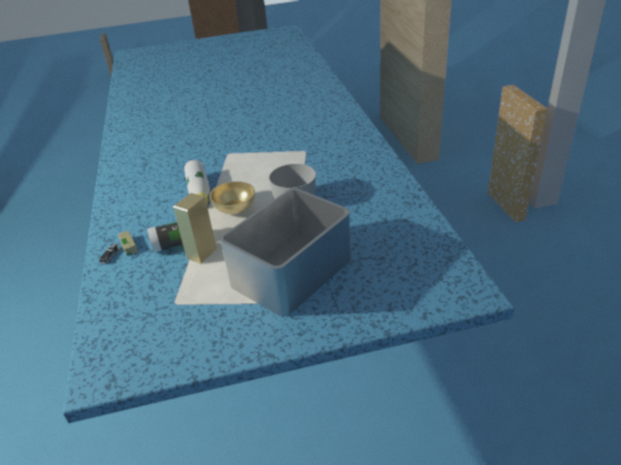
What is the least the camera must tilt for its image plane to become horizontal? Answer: ~53°
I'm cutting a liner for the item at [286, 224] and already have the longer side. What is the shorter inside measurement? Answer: ~13 cm
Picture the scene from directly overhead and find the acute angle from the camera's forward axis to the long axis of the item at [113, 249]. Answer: ~18°
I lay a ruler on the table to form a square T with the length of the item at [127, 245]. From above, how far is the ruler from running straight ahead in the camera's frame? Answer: ~62°
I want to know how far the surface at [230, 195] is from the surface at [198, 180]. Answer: ~8 cm
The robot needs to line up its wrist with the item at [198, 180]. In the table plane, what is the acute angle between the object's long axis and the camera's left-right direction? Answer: ~75°
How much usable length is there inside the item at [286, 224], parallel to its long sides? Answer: ~19 cm
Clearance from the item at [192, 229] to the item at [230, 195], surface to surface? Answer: ~8 cm
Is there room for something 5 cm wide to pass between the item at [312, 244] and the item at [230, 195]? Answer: yes
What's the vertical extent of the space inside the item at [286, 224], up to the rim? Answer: ~10 cm
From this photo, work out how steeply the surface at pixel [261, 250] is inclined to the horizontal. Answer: ~90°
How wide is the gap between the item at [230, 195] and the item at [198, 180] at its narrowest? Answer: ~1 cm
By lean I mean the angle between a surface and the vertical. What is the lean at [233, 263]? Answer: ~0°
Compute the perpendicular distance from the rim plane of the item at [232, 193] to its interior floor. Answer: ~4 cm
